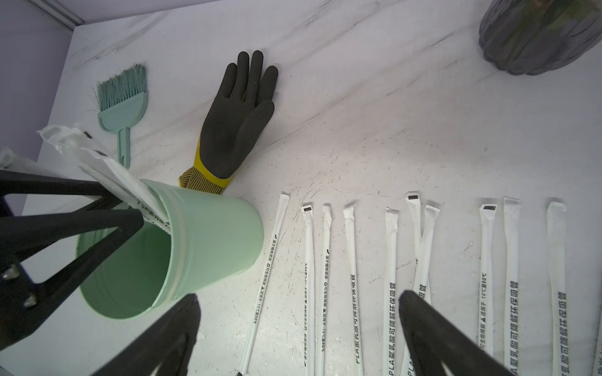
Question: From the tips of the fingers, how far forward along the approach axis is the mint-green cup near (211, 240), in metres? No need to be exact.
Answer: I'd say 0.09 m.

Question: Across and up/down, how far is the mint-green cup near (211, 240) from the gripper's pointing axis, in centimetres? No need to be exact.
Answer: The in-plane displacement from the gripper axis to the mint-green cup near (211, 240) amounts to 8 cm to the left and 4 cm down.

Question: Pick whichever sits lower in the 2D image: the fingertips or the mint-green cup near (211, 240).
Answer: The fingertips are lower in the 2D image.

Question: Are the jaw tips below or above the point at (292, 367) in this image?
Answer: In the image, the jaw tips are above the point at (292, 367).

